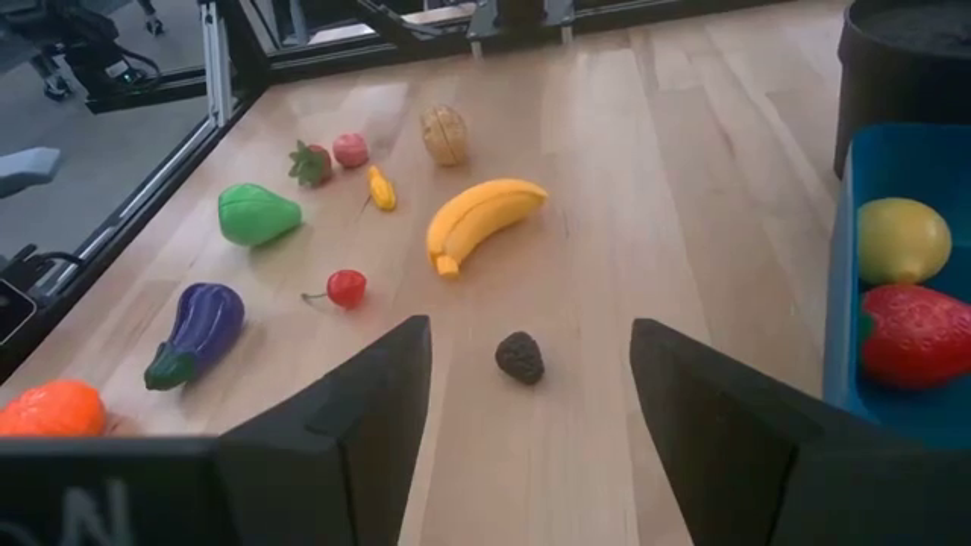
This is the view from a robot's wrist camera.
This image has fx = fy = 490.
Out of the yellow lemon-like fruit at [905, 234] and the red strawberry at [915, 349], the one positioned closer to the gripper's fingertips is the red strawberry.
The answer for where the small dark berry is vertically in the image relative to the yellow lemon-like fruit at [905, 234] is down.
If the red strawberry at [915, 349] were picked up and set down at the small dark berry, it would have traveled across the image to the left.
